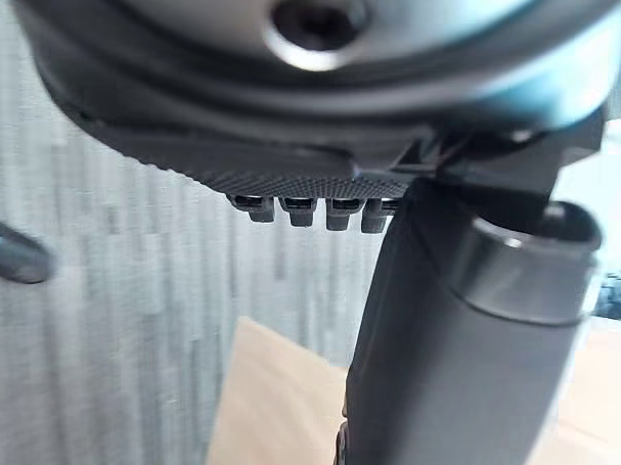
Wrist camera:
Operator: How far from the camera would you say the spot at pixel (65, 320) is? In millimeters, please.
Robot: roughly 525 millimeters
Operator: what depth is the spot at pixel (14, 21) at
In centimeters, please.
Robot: roughly 45.9 centimeters
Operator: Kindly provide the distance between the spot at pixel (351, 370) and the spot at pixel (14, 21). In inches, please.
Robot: roughly 26.5 inches
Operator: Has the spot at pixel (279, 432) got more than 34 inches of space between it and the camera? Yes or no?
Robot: no
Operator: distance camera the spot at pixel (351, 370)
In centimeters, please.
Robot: roughly 7.3 centimeters
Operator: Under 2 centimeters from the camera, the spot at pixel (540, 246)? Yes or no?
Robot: no
